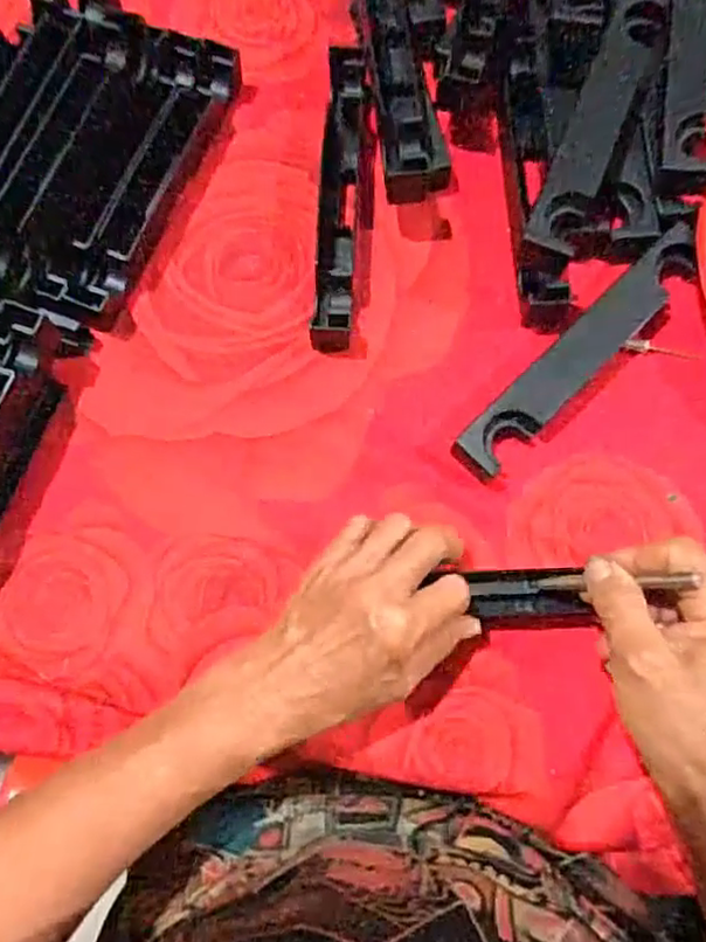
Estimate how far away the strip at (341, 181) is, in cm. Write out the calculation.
Endpoints: (349, 47), (330, 352)
True span ~ 18.9 cm
Span in pixels = sqrt((349 - 330)**2 + (352 - 47)**2) = 306 px
Focal length ~ 710 px
Depth = focal length * true span / span in pixels = 710 * 18.9 / 306 = 43.9 cm
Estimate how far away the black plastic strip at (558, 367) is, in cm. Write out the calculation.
Endpoints: (465, 465), (693, 240)
True span ~ 18.5 cm
Span in pixels = sqrt((693 - 465)**2 + (465 - 240)**2) = 320 px
Depth = focal length * true span / span in pixels = 710 * 18.5 / 320 = 41.0 cm
